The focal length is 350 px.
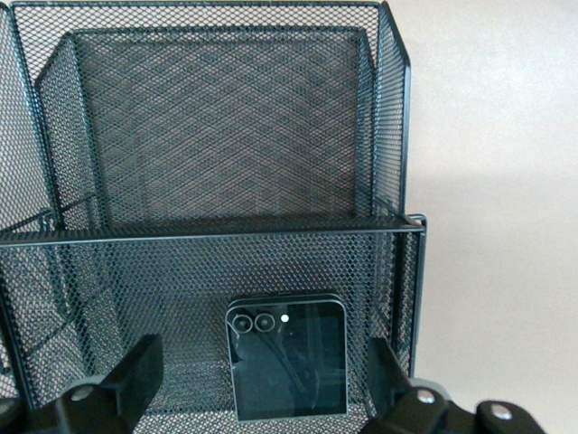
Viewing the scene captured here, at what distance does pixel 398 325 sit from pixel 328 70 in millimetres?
217

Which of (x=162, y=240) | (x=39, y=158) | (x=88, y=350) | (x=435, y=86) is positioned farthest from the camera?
(x=435, y=86)

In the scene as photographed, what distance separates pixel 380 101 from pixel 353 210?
122 millimetres

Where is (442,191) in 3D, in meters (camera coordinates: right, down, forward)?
(0.146, -0.026, 0.338)

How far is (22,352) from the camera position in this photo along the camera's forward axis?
21.8 cm

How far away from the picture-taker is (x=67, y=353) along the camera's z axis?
26.3 centimetres

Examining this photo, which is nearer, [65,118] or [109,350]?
[65,118]

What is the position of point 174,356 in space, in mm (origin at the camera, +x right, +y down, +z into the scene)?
(-122, 145, 365)

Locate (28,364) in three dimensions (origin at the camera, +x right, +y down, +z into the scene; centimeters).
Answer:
(-16.9, 9.4, 22.3)

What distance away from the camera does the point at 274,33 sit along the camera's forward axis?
294mm

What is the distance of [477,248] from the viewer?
0.355 metres

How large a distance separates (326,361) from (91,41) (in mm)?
308

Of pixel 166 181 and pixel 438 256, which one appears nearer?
pixel 166 181

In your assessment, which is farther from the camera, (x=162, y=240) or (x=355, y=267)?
(x=355, y=267)

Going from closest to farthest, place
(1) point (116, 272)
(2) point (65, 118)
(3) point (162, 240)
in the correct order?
(3) point (162, 240) → (2) point (65, 118) → (1) point (116, 272)

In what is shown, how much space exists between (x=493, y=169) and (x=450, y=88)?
0.090m

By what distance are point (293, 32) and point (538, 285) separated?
0.356 metres

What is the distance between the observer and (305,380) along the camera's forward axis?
8.49 inches

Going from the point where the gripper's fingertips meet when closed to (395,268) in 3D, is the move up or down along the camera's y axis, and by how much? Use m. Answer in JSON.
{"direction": "up", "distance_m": 0.028}

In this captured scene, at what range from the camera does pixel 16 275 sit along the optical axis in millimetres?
210

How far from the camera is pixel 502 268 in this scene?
36.2 cm

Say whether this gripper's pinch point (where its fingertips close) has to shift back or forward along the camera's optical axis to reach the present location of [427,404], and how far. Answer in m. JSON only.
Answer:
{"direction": "back", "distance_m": 0.063}

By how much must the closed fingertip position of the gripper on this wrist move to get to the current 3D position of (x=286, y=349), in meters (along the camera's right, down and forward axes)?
(0.008, 0.019, 0.047)

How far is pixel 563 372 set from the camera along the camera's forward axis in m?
0.399

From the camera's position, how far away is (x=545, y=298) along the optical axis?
37.4 cm

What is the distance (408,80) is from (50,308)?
0.277 m

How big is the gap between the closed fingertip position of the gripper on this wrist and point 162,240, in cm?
7.6
